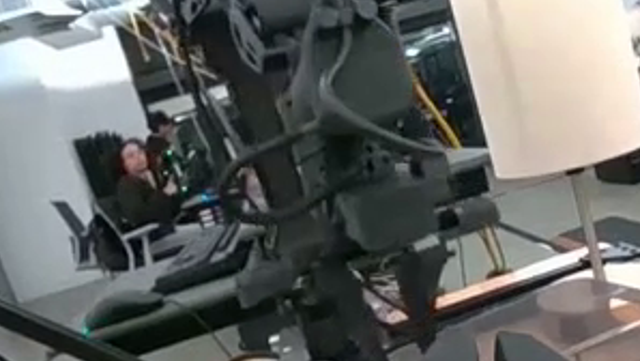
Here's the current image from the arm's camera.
> Estimate how far from the lens the spot at pixel (11, 256) is. Reply in plain English.
From the look of it, the spot at pixel (11, 256) is 540.1 centimeters from the camera.
> Please report the distance between the lens and the spot at pixel (387, 237). Reply in plain English.
In camera coordinates, the spot at pixel (387, 237) has a depth of 41.3 centimeters.
> Taking 26 centimeters as the threshold, is the spot at pixel (406, 80) beyond it from the camera? (Y/N)
Y.
